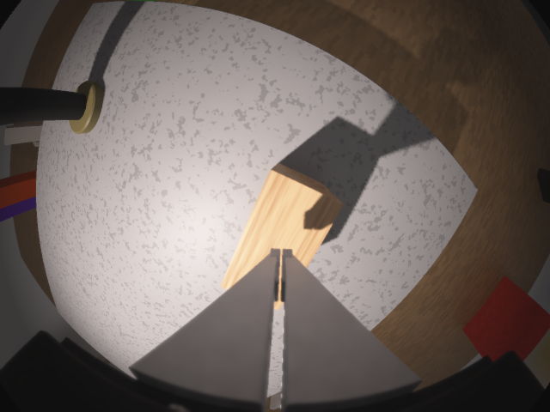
The z-distance from the camera to the block located at (x=284, y=222) is 14.2 centimeters.
In the comparison between the spot at (x=326, y=104) and the spot at (x=68, y=188), the closer to the camera is the spot at (x=326, y=104).
The spot at (x=215, y=32) appears at a camera distance of 17.7 centimeters.
From the viewpoint of this photo, the spot at (x=345, y=106) is 19.5 centimeters away.
The z-distance from the camera to the spot at (x=411, y=60) is 80.2 centimeters.
Taking depth into account, the block located at (x=284, y=222) and the spot at (x=345, y=106) are 14.9 centimeters apart.
In this image, the depth of the spot at (x=241, y=63) is roughly 18.9 centimeters.
